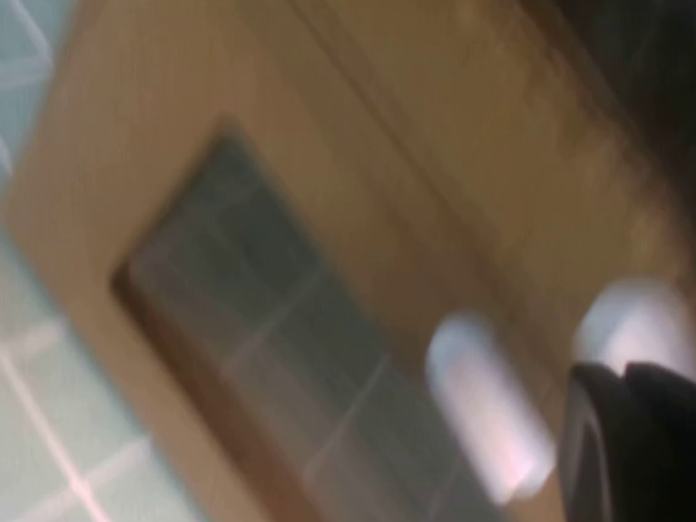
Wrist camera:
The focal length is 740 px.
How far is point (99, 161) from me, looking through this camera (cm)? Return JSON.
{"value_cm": 22.3}
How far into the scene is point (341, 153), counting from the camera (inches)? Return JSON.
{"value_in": 6.8}
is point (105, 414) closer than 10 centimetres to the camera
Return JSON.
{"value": false}
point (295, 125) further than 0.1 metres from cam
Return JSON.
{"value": true}
